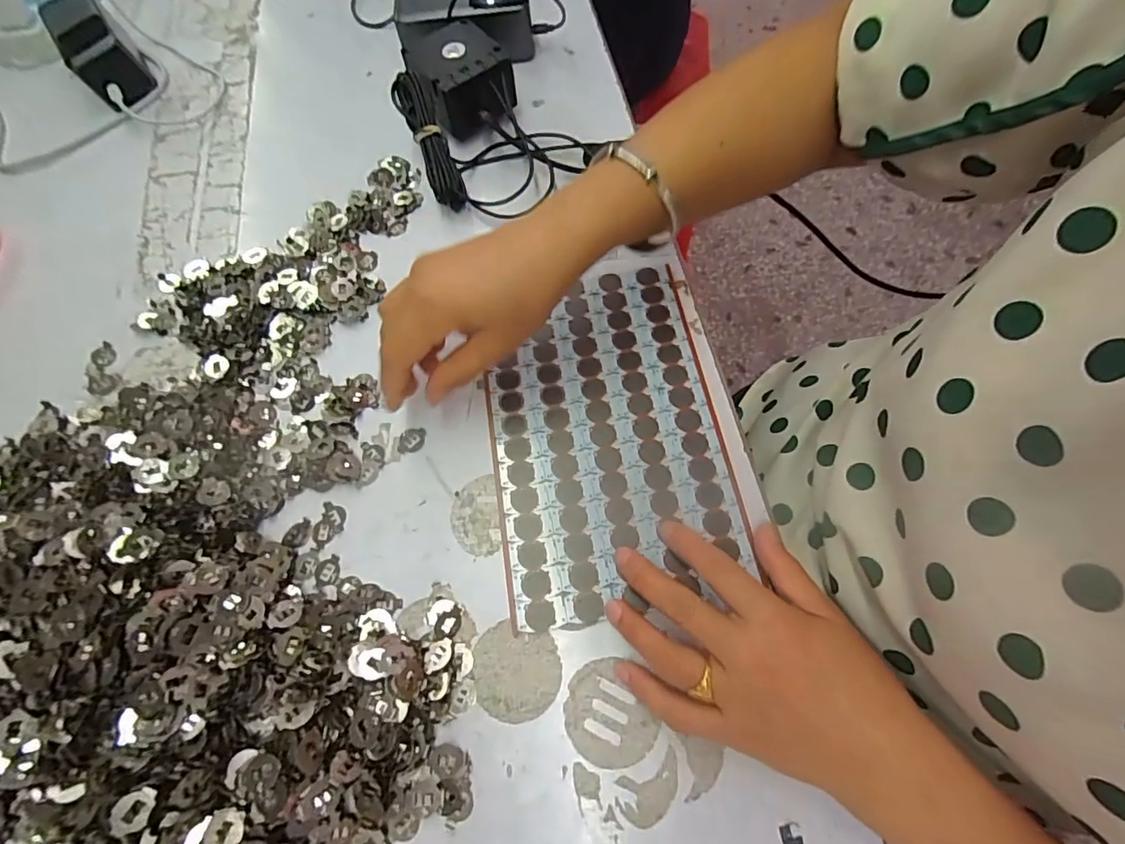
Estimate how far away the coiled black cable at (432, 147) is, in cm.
42.1
